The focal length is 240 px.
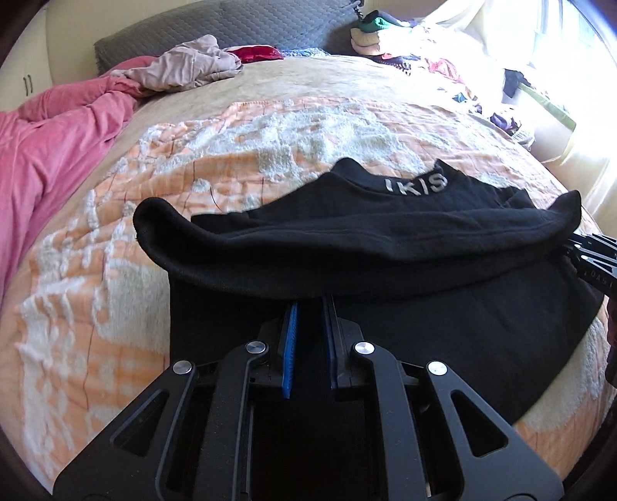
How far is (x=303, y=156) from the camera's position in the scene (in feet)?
0.87

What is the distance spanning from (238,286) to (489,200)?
0.930 ft

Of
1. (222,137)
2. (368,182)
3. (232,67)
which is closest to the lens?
(368,182)

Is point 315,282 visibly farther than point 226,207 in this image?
No

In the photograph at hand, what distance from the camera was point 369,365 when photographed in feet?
0.23

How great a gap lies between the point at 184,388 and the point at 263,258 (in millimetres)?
73

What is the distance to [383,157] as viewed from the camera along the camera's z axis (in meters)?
0.28

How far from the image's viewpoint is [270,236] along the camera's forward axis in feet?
0.38

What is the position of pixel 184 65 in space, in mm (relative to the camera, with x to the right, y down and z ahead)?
(-470, -688, 616)

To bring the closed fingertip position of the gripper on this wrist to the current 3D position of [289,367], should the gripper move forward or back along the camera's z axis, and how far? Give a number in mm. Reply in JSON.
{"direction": "back", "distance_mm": 59}

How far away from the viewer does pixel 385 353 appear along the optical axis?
2.86 inches

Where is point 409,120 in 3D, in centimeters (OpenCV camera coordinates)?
(20.3, -25.1, 39.7)

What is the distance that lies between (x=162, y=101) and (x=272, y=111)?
567mm

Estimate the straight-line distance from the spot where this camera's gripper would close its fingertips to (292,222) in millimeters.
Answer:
65

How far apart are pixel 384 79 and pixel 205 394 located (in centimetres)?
99.2

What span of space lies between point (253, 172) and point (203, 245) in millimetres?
159

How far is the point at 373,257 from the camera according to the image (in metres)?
0.12

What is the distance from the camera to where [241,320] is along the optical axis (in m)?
0.12

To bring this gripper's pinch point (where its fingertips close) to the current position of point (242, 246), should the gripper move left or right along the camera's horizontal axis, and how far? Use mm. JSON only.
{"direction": "left", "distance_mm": 32}

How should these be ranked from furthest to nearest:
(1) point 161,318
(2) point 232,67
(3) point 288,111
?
(2) point 232,67 → (3) point 288,111 → (1) point 161,318

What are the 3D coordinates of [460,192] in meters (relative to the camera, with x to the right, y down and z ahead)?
(0.171, -0.060, 0.222)

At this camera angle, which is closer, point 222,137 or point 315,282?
point 315,282

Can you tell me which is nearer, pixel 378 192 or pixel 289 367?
pixel 289 367

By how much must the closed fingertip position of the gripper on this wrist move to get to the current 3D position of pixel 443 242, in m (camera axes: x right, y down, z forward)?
(0.087, -0.037, 0.003)

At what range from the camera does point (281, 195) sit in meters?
0.22

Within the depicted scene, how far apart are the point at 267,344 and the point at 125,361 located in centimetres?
12.8

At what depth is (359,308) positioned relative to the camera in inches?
4.94
